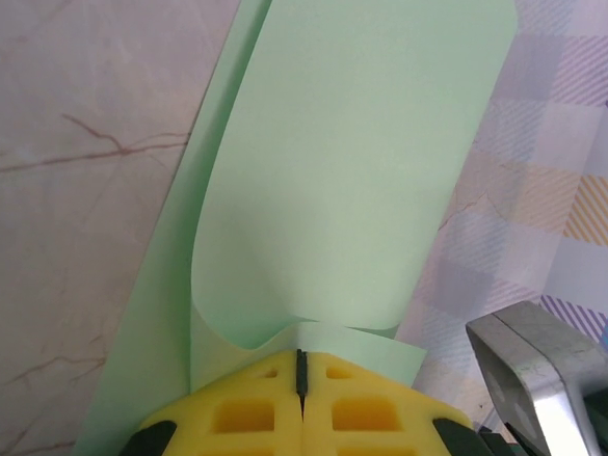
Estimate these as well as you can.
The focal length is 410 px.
1. Kindly provide the distance between the point at (232, 64) and the point at (586, 342). Give it in inches. Answer in JSON.
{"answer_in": 4.4}
2. From where this photo was taken, how far away is the point at (214, 301)? Give it in inches. Answer in JSON.
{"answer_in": 2.8}
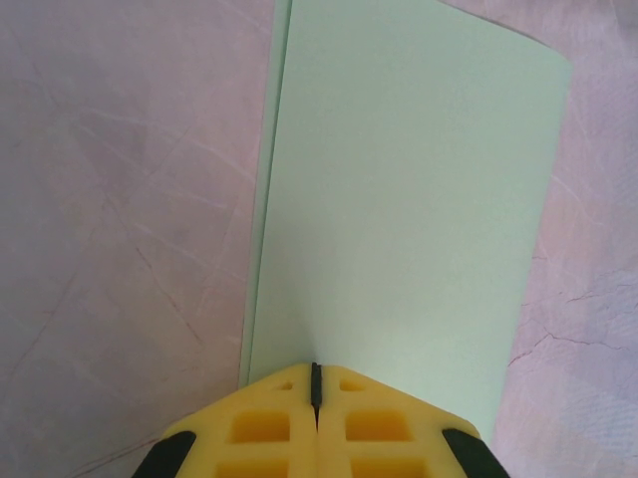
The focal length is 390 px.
3. Kindly provide the distance between the point at (421, 73) and the point at (596, 31). Give it in inches. Answer in JSON.
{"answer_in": 3.3}
4. From where this photo was taken, how far away is the point at (421, 73)? Give it in inches. Answer in JSON.
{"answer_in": 3.6}
